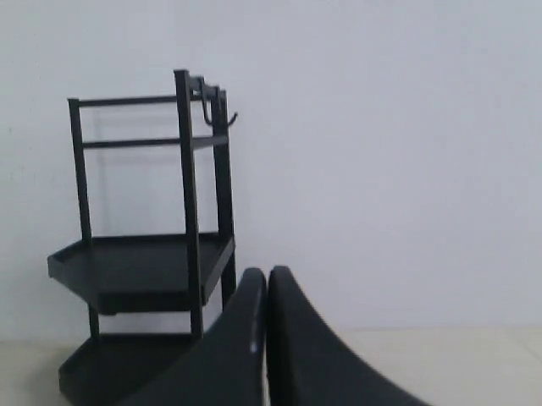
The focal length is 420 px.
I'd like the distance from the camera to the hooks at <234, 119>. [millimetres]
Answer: 640 millimetres.
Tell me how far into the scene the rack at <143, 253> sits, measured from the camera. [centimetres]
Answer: 56.4 centimetres.
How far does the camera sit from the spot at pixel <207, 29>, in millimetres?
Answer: 632 millimetres.
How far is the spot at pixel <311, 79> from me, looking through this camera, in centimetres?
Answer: 64.1 centimetres.
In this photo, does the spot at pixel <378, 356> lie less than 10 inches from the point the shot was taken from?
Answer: No.
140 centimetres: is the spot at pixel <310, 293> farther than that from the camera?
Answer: No.
